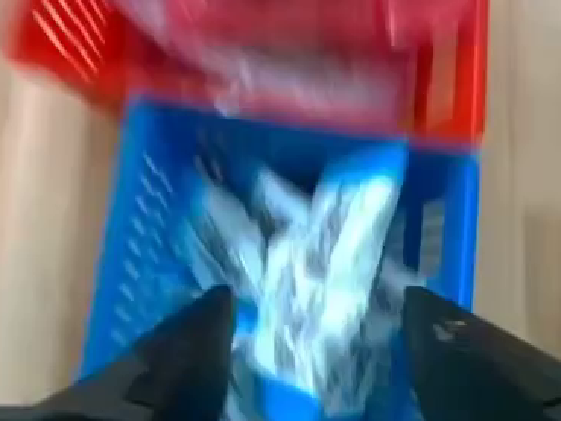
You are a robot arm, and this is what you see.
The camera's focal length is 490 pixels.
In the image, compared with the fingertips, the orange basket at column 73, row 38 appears higher.
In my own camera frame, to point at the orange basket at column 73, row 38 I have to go up.
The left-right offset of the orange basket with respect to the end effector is 8 cm left.
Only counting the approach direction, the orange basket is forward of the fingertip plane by 7 cm.
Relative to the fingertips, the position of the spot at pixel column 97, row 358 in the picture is lower.
